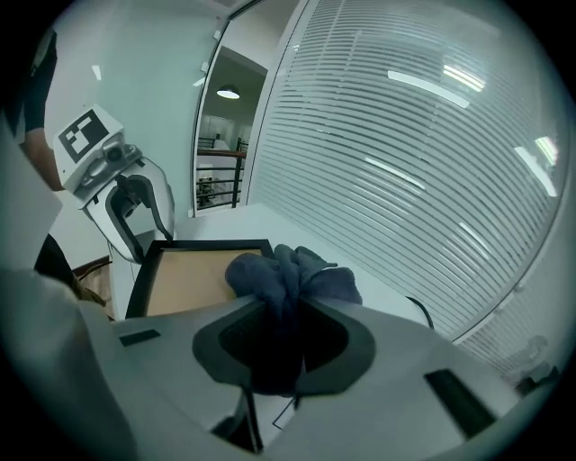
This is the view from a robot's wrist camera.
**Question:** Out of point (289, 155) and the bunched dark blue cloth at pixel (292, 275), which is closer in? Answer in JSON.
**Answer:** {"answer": "bunched dark blue cloth at pixel (292, 275)"}

